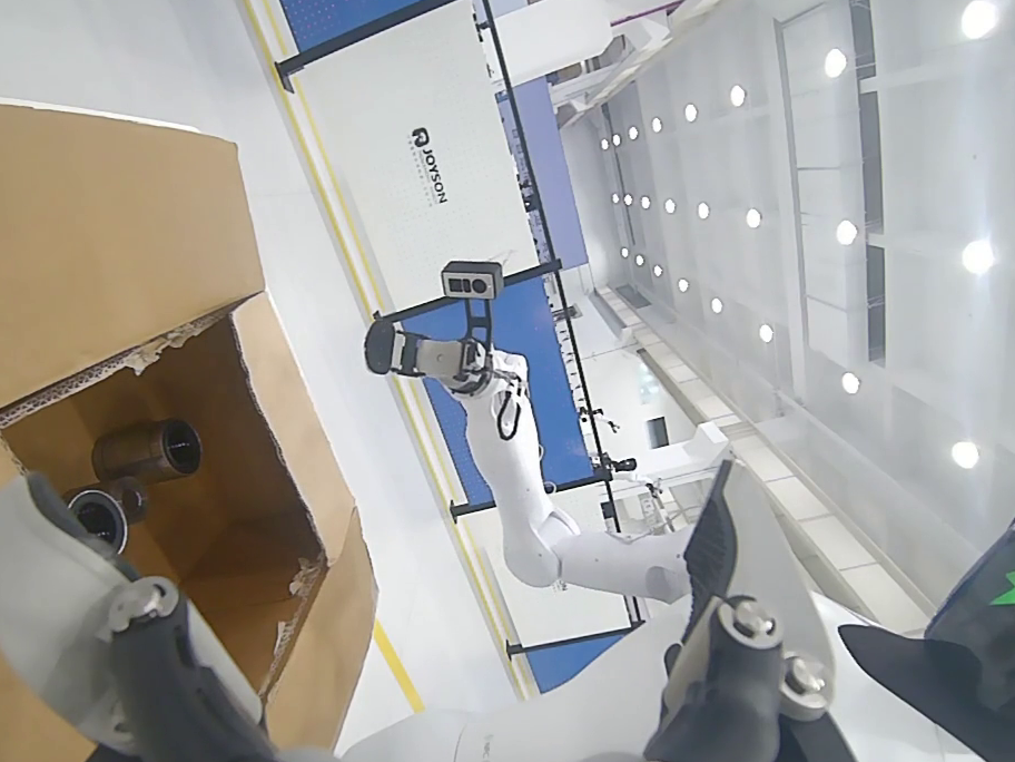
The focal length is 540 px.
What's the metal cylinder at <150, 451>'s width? 4.8 cm
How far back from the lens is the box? 25.8 cm
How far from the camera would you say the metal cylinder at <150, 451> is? 41.8 cm
